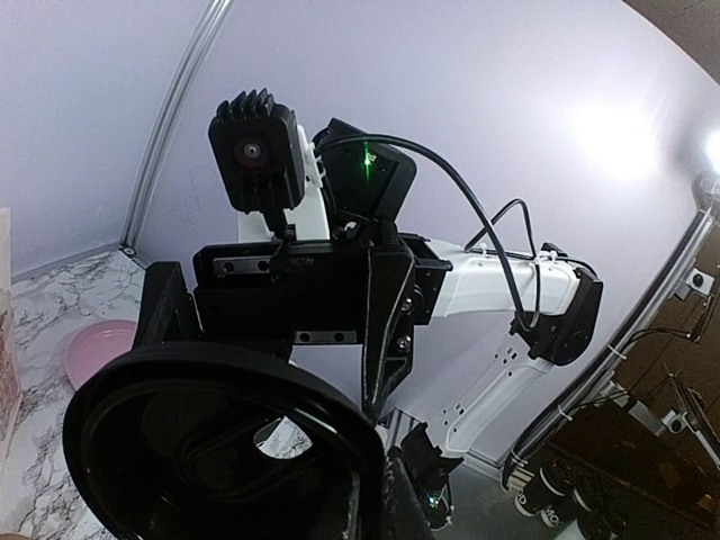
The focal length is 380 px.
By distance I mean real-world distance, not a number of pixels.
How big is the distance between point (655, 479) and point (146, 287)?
11.426ft

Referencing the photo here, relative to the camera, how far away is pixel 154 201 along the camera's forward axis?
762 millimetres

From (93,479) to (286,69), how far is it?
2.344 ft

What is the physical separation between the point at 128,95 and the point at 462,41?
0.62 metres

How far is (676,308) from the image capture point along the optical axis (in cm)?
55.5

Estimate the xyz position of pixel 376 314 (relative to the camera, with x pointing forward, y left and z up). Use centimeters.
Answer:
(15.4, -0.4, -1.5)

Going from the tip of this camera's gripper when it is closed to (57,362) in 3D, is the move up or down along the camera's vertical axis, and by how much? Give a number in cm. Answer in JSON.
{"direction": "down", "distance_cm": 7.2}

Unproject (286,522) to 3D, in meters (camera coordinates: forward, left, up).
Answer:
(0.103, 0.026, -0.078)

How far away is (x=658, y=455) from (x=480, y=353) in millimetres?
2705

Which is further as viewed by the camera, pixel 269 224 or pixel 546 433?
pixel 546 433

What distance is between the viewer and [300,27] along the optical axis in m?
0.60

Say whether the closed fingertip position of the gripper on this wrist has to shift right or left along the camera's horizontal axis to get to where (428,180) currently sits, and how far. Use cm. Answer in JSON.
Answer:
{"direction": "right", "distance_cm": 10.3}

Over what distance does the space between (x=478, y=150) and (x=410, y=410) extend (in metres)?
0.53

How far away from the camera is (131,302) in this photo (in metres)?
0.62

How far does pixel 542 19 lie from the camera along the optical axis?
510 millimetres

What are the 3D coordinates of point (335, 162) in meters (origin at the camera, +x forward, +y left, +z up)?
(0.240, 0.021, 0.075)

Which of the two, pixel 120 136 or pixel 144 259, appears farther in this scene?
pixel 144 259

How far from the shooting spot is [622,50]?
48.8 cm

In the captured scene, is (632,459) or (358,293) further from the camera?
(632,459)

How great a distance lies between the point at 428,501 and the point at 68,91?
89.6cm

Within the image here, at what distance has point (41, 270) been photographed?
1.746 feet

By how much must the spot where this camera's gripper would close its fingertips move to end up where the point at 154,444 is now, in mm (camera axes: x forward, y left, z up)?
(0, 64, 4)

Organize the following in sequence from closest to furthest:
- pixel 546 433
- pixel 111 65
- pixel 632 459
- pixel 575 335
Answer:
pixel 575 335
pixel 111 65
pixel 546 433
pixel 632 459

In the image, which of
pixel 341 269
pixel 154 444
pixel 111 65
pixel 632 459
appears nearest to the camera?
pixel 154 444

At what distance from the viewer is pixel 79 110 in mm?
474

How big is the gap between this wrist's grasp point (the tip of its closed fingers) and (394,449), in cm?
61.6

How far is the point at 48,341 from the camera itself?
1.432 feet
